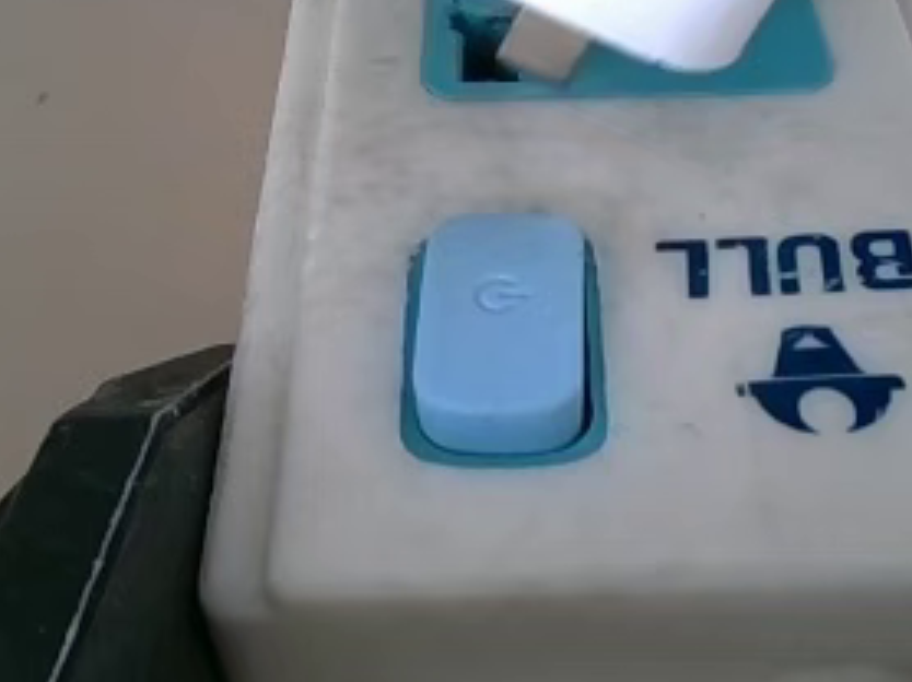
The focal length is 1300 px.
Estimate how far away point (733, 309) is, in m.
0.086
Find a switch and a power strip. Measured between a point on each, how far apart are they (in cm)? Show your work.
Switch: at (497, 365), depth ≈ 7.9 cm
Power strip: at (641, 480), depth ≈ 7.8 cm
Offset across the image ≈ 1.1 cm
Depth offset = 7.9 - 7.8 = 0.1 cm
Straight-line distance = √(offset across the image² + depth offset²) = √(1.1² + 0.1²) = 1.1 cm
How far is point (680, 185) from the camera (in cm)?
9.3
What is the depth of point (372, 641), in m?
0.075
